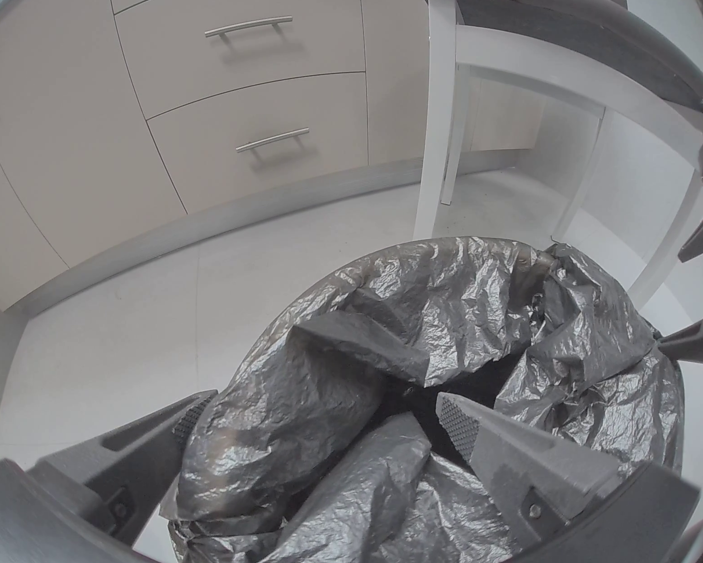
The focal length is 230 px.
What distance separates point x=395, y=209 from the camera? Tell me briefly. 632 millimeters or so.
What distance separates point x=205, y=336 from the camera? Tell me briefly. 364 millimeters or so.
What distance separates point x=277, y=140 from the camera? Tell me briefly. 416 millimeters or so.
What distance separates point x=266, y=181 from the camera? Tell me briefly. 487 millimeters or so.
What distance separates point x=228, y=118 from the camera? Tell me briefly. 359 millimeters or so.
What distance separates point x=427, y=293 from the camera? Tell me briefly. 120 millimeters or so.
